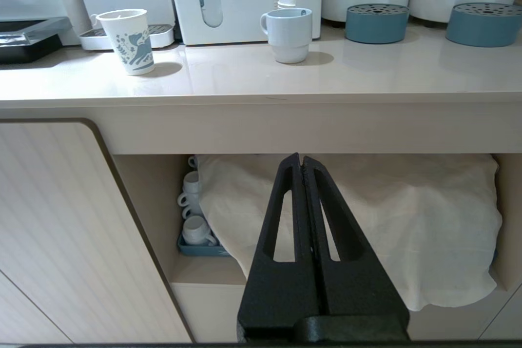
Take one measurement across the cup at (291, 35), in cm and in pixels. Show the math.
Actual size ~ 7.3 cm
Edge pixels: (267, 35), (312, 35)
Size in pixels = 312 - 267 = 45 px
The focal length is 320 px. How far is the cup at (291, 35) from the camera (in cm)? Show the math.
Distance from the camera = focal length * actual size / size in pixels = 320 * 7.3 / 45 = 51.9 cm
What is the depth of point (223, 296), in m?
0.795
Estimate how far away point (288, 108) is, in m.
0.460
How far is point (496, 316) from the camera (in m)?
0.786
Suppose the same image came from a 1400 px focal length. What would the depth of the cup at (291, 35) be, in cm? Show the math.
Distance from the camera = focal length * actual size / size in pixels = 1400 * 7.3 / 45 = 227.1 cm
